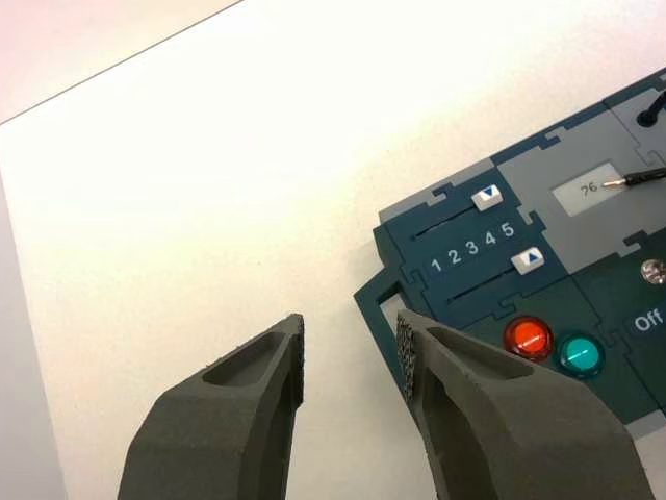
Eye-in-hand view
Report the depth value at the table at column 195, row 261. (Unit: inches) 18.8
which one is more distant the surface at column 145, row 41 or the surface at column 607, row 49 surface at column 145, row 41
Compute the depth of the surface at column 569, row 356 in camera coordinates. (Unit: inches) 11.9
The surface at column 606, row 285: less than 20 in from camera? yes
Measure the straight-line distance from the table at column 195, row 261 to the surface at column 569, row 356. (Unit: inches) 14.0
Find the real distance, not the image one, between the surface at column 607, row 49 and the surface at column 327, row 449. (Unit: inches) 19.1
